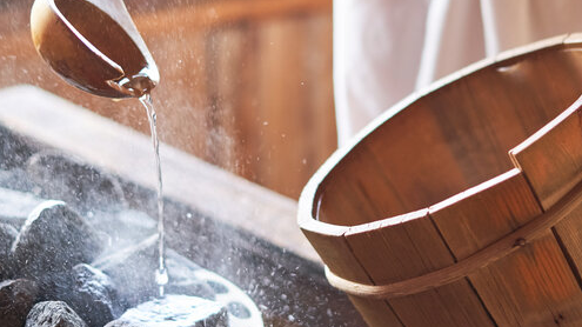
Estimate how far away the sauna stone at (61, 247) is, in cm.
89.8
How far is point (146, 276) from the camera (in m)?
0.932
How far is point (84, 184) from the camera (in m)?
1.068
